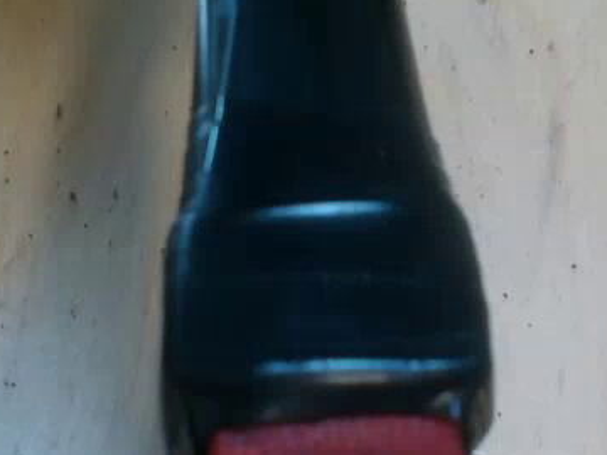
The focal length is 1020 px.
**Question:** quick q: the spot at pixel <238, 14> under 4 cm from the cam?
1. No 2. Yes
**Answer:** 1

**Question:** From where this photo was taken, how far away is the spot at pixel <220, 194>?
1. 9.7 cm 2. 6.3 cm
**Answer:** 1

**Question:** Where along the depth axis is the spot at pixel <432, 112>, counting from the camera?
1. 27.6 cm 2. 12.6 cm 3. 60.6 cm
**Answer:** 1

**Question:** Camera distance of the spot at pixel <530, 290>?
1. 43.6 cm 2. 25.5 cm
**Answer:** 2

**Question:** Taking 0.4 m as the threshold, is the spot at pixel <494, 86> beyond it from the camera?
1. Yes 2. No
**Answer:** 2

